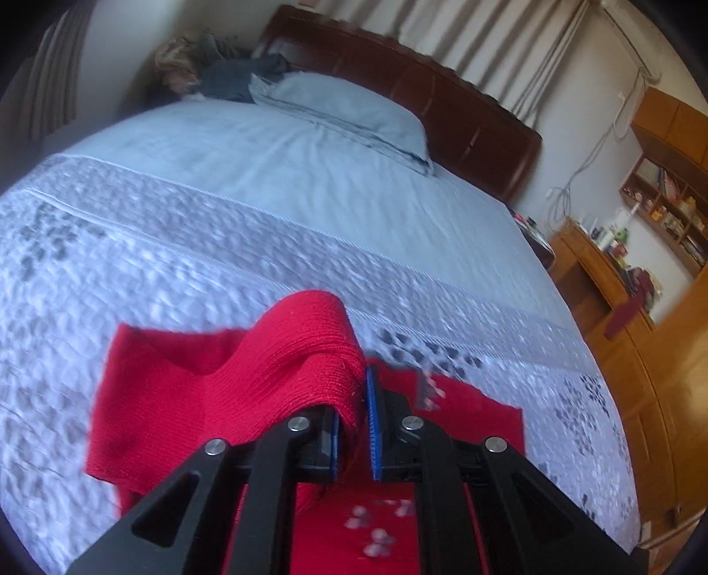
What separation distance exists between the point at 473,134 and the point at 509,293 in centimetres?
117.3

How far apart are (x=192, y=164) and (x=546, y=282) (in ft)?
3.94

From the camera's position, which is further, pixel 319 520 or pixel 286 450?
pixel 319 520

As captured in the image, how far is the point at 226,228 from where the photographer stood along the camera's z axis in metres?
0.37

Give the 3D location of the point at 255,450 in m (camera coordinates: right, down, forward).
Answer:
(-0.026, 0.040, 0.061)

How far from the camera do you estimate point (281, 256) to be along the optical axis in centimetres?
38.3

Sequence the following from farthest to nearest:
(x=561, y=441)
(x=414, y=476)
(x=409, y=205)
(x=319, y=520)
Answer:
(x=409, y=205)
(x=561, y=441)
(x=319, y=520)
(x=414, y=476)

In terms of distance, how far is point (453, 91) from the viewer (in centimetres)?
110.8

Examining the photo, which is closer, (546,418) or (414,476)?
(414,476)

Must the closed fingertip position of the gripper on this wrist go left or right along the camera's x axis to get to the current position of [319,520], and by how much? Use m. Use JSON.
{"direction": "left", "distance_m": 0.029}

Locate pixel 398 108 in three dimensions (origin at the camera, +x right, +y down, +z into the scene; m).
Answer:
(0.201, -0.851, 0.968)

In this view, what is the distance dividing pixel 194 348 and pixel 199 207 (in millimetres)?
254

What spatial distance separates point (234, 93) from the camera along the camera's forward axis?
0.76 metres

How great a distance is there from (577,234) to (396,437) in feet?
7.89

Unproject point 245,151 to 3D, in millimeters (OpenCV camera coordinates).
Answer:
(-262, -364, 550)

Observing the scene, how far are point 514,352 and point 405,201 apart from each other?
1.621 feet

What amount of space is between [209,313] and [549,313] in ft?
2.82

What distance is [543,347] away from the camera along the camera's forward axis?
52.6 centimetres

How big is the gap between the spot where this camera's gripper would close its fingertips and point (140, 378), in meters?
0.19

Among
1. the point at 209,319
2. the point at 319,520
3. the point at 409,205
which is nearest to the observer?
the point at 319,520

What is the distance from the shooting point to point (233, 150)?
53.1cm

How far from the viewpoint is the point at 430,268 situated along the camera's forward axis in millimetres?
549

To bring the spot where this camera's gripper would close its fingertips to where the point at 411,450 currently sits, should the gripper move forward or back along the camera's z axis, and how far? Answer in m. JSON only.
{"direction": "back", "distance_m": 0.063}

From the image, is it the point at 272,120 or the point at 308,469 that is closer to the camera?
the point at 308,469

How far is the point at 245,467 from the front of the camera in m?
0.06

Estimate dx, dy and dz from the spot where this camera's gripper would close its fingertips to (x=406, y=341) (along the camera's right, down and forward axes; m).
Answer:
(0.078, 0.024, 0.258)

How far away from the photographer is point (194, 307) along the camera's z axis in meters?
0.27
